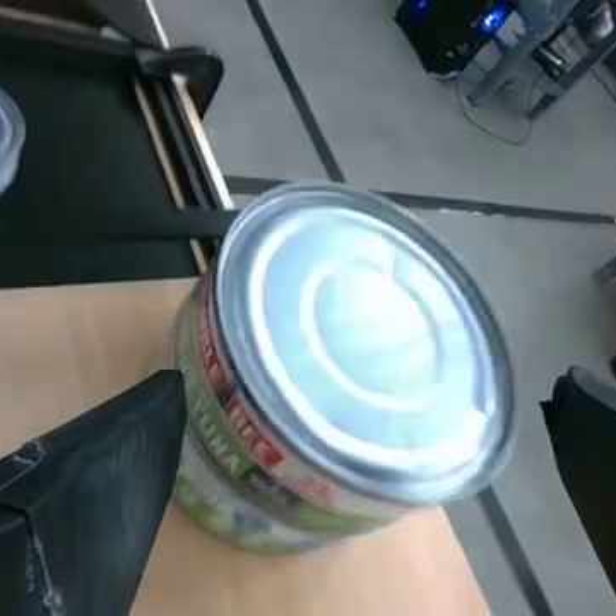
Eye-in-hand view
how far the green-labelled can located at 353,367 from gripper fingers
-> 13 millimeters
